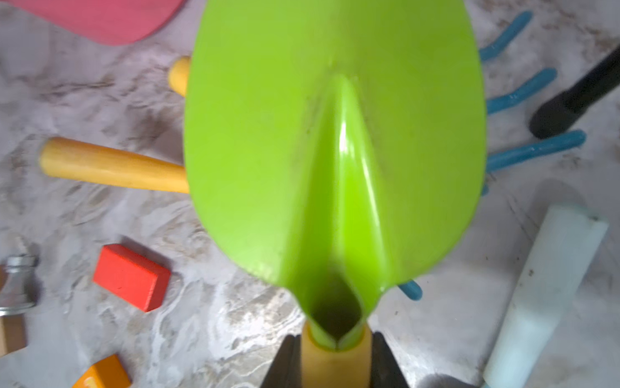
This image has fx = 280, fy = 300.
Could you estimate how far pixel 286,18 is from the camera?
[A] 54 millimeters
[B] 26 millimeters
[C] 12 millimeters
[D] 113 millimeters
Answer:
[A]
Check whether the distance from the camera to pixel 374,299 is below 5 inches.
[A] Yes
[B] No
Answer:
[A]
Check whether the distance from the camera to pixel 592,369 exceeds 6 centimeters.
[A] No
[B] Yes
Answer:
[B]
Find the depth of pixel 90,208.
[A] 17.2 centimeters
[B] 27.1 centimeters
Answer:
[B]
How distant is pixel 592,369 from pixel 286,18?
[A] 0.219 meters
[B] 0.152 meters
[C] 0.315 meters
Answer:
[A]
